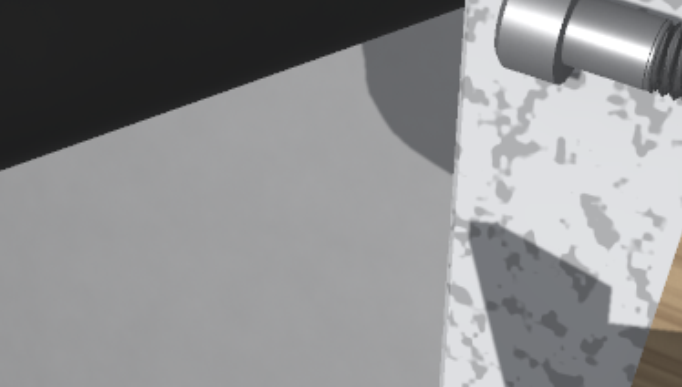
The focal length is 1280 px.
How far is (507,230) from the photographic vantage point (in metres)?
0.303

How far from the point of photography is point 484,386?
1.043ft

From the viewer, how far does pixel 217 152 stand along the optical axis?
135.7 centimetres

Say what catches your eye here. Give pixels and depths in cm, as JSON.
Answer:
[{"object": "bolt", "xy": [630, 46], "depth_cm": 25.7}]

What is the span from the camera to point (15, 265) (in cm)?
153.3
